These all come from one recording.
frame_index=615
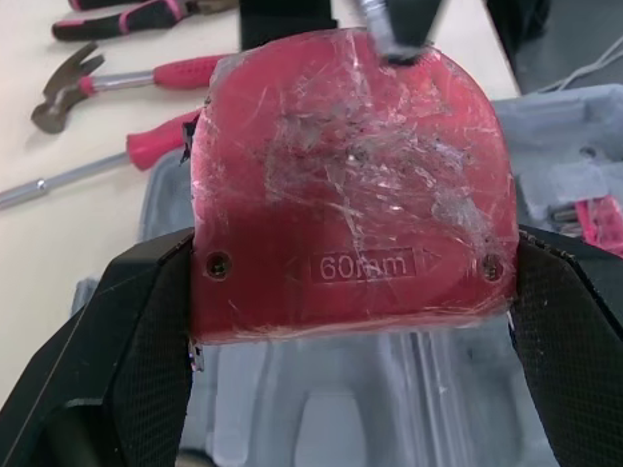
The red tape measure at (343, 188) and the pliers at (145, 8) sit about 33.8cm from each other.
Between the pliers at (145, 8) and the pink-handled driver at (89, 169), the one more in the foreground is the pink-handled driver.
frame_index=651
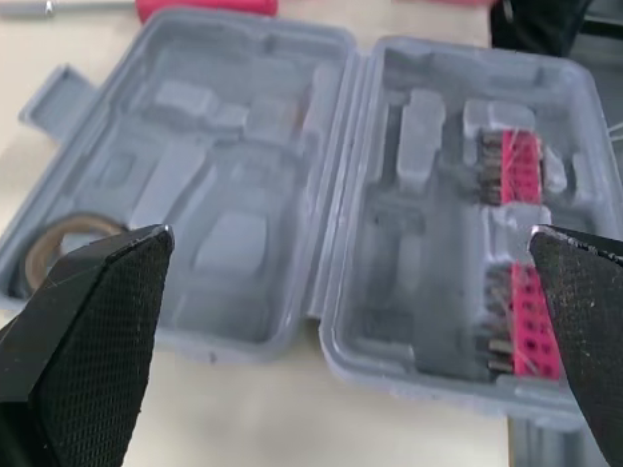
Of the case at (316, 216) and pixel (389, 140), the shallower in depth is the case at (316, 216).
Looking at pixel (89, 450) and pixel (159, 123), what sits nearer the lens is pixel (89, 450).
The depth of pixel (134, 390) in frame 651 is 8.2cm.
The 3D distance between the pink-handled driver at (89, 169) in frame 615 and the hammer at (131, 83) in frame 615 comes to 7.1cm.
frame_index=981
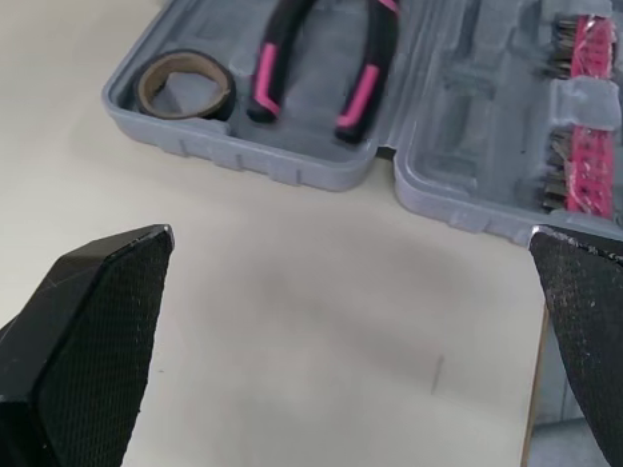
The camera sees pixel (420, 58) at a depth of 24.0cm.
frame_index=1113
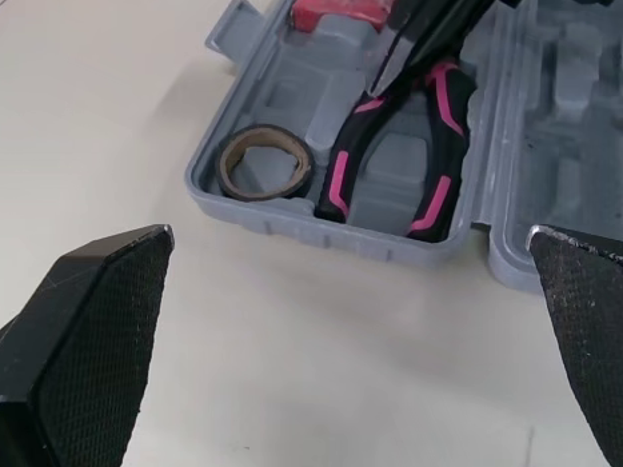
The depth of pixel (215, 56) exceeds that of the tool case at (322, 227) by 8.1cm.
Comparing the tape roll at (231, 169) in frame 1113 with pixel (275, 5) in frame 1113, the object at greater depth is pixel (275, 5) in frame 1113.
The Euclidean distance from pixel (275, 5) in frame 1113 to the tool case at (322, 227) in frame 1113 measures 17.3cm.
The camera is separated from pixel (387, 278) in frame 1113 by 21.4cm.
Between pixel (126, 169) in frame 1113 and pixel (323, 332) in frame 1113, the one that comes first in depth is pixel (323, 332) in frame 1113.
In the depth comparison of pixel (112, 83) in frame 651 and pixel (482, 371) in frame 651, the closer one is pixel (482, 371) in frame 651.
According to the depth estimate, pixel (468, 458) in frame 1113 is 17.9cm from the camera.
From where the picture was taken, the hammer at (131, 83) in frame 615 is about 33.3cm away.
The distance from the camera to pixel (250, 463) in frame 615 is 19.8cm.
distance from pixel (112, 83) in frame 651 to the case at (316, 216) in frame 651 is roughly 13.1cm
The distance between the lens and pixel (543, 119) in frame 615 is 25.0cm.
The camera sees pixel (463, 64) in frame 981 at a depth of 24.7cm.
